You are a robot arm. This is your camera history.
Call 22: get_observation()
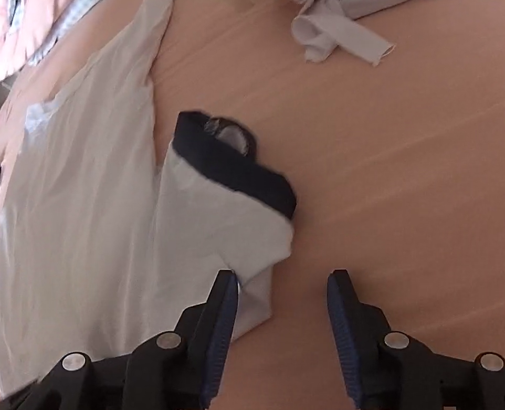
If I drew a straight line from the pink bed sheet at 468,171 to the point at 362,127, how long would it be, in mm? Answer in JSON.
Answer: {"value_mm": 64}
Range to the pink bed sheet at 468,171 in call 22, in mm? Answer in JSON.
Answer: {"value_mm": 130}
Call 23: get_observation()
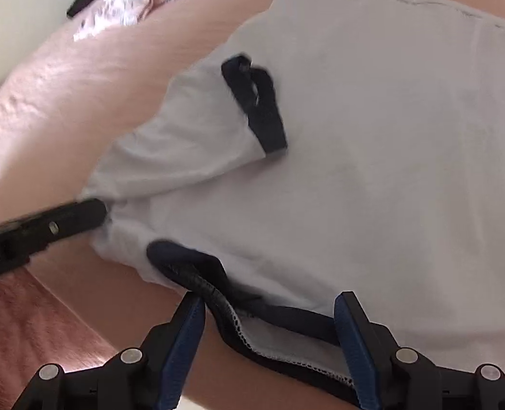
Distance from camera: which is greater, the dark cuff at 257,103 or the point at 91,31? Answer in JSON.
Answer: {"value": "point at 91,31"}
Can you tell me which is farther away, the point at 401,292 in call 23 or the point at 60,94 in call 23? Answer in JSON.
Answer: {"value": "point at 60,94 in call 23"}
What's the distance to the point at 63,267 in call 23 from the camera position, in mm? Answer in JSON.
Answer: {"value_mm": 177}
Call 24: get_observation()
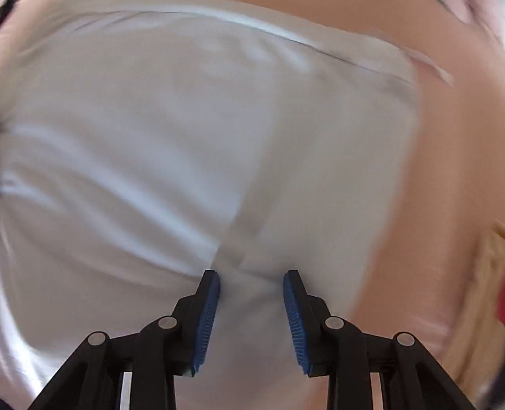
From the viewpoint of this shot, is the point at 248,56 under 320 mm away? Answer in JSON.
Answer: {"value": true}
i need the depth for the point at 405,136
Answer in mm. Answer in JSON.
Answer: {"value_mm": 140}
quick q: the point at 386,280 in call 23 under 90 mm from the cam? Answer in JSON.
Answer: {"value": false}
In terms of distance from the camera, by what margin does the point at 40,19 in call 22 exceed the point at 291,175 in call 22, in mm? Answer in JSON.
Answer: {"value_mm": 423}
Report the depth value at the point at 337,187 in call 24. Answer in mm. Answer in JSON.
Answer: {"value_mm": 130}
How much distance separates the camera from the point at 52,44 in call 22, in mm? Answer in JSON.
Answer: {"value_mm": 714}
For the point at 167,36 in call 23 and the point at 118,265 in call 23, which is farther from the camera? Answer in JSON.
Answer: {"value": "point at 167,36 in call 23"}
